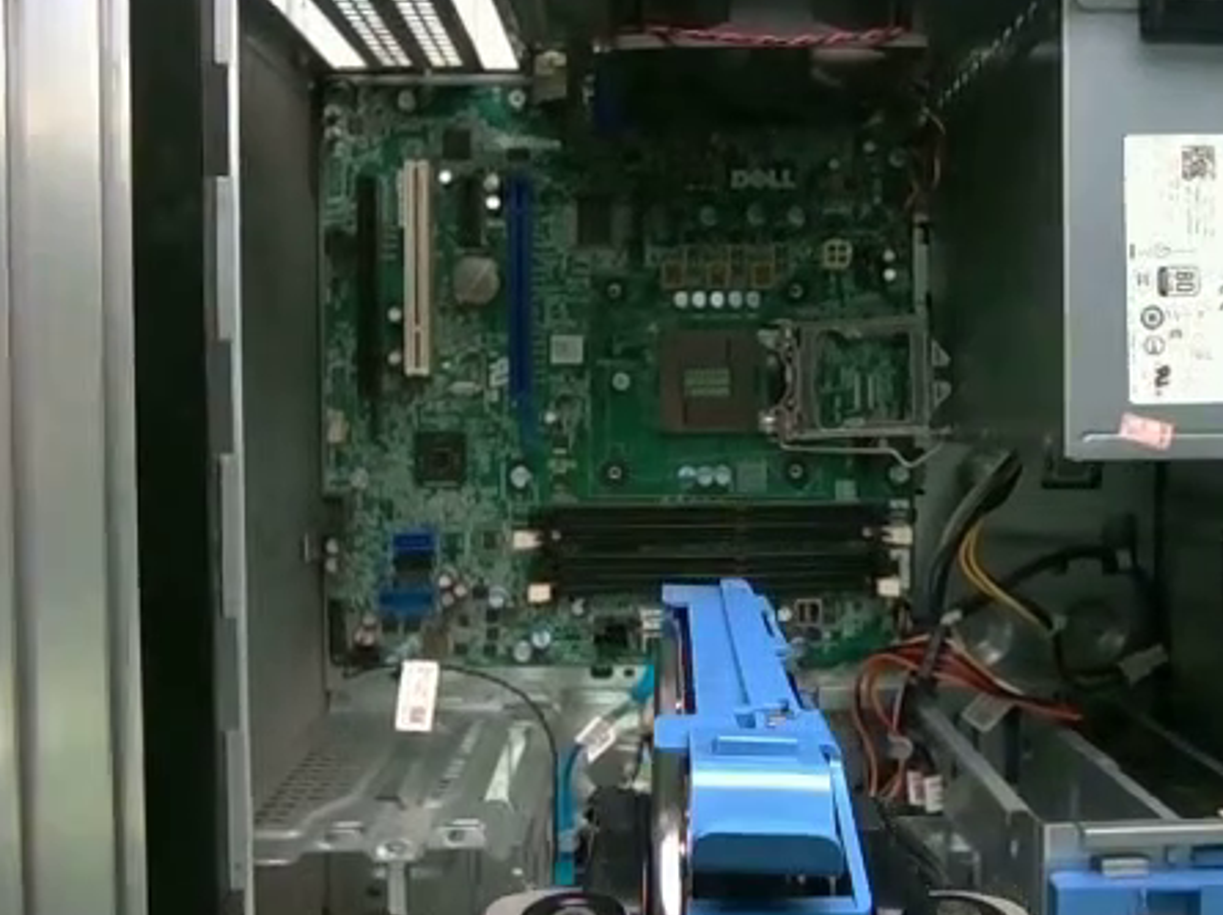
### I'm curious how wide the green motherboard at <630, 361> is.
9.7 in

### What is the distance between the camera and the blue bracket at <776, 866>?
4.9 in

